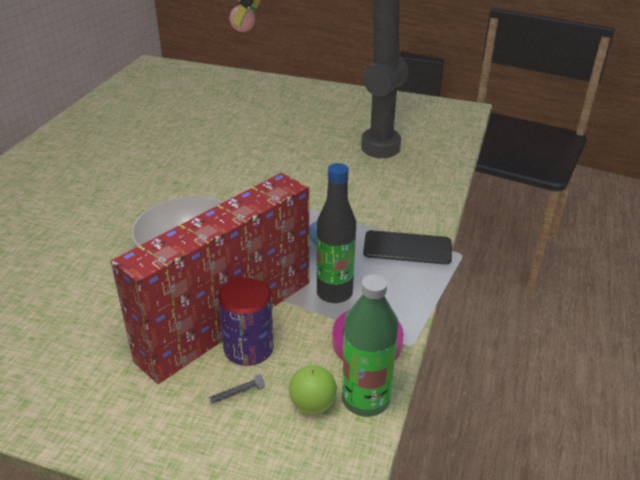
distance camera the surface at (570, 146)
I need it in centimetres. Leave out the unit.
239.9
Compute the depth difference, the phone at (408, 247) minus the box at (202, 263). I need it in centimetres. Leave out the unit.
28.3
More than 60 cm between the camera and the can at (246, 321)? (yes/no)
Yes.
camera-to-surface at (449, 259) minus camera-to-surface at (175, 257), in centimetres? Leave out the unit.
29.3
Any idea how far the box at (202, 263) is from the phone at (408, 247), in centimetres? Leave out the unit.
42.1
